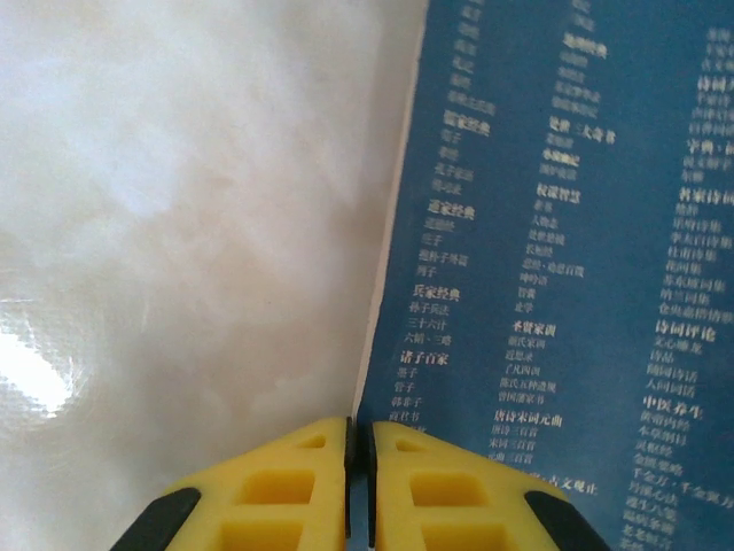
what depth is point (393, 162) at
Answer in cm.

Point (393, 162) sits about 9.6 centimeters away.

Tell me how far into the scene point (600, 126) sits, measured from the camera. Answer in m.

0.099 meters from the camera.

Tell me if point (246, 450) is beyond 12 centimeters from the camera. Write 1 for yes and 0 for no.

0

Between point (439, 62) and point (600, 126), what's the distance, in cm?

Around 3.9 centimeters.

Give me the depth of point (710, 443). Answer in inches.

It's 4.2 inches away.

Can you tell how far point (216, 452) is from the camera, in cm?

I'd estimate 9.3 centimeters.

